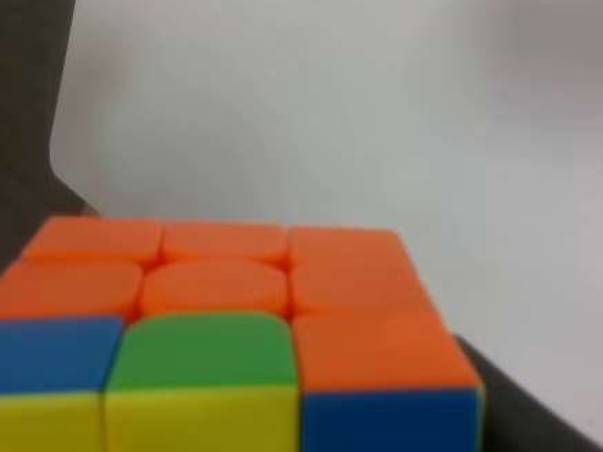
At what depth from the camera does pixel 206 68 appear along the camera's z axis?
579 millimetres

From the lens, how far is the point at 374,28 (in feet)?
1.46

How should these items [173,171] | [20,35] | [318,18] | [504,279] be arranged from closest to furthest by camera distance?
[504,279], [318,18], [173,171], [20,35]

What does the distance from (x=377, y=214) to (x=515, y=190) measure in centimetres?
8.8

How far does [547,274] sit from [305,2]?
0.23 meters

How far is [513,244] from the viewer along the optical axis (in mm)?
377

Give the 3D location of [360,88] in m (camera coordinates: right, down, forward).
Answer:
(0.032, -0.074, 0.455)

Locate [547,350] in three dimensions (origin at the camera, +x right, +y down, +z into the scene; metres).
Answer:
(0.105, 0.053, 0.363)

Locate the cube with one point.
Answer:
[198, 371]

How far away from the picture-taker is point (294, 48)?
1.645ft

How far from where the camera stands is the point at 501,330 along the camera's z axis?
0.38m

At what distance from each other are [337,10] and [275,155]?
3.80 inches

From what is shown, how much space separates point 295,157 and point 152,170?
0.581ft

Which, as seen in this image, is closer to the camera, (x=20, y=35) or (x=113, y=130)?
(x=113, y=130)

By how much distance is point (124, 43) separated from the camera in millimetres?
676

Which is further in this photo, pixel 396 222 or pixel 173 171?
pixel 173 171

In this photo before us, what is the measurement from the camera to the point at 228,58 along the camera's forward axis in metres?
0.56

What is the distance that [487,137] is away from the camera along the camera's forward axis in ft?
1.27
